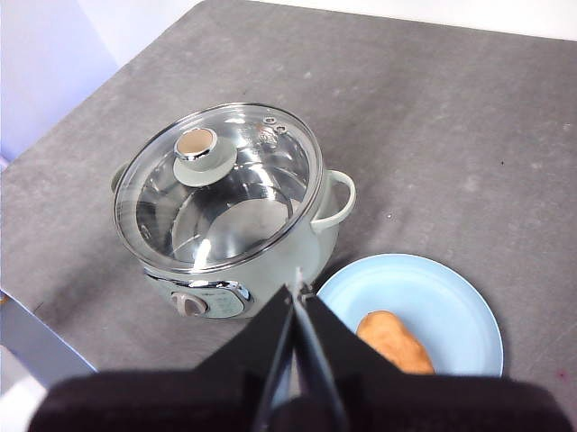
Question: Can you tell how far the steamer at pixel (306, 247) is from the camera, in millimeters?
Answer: ~433 millimetres

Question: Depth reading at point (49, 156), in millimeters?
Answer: ~769 millimetres

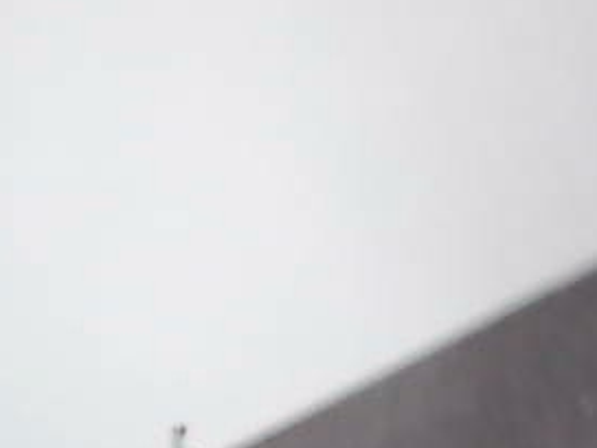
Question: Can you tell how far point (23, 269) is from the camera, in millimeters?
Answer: ~910 millimetres

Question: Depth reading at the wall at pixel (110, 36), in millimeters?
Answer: ~825 millimetres

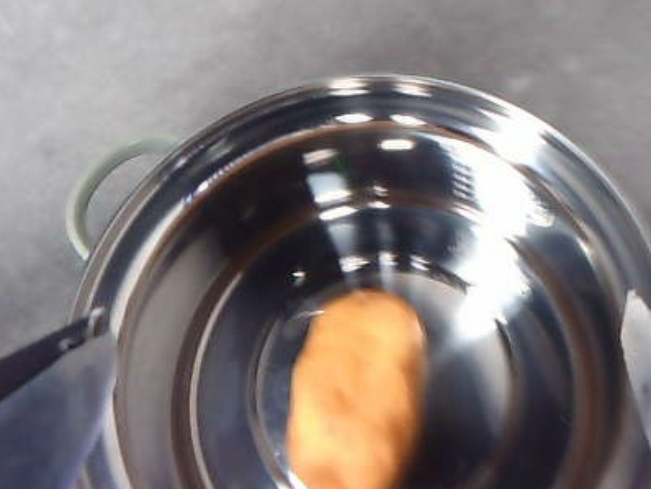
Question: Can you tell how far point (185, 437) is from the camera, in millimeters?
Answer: ~357 millimetres

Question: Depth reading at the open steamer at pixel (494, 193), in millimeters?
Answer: ~325 millimetres

